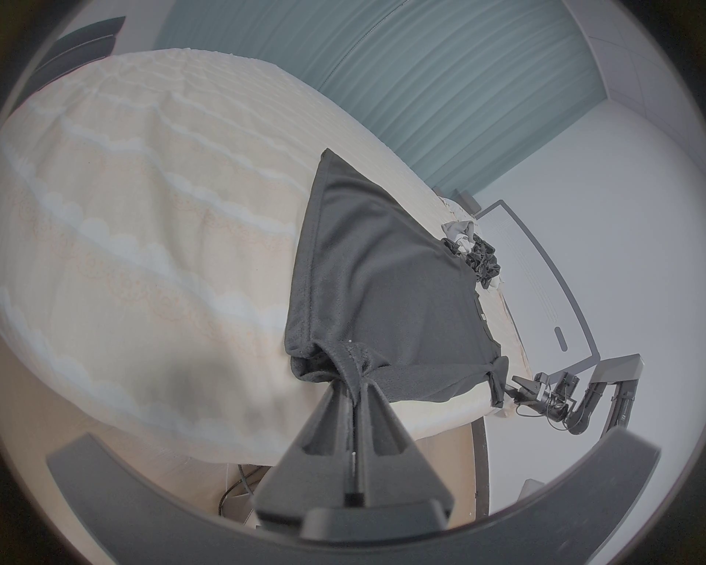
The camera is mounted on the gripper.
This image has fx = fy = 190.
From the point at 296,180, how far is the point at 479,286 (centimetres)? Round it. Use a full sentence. As the crow flies, the point at 296,180 to the point at 479,286 is 86 centimetres.
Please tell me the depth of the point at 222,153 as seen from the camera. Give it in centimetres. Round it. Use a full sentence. From where the picture was taken, the point at 222,153 is about 15 centimetres away.
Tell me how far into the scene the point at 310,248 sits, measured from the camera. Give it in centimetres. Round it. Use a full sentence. The camera sees the point at 310,248 at a depth of 16 centimetres.
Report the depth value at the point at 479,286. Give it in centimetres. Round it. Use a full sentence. In camera coordinates, the point at 479,286 has a depth of 76 centimetres.
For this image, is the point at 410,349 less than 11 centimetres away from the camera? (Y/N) N.
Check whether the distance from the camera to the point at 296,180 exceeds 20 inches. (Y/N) N.
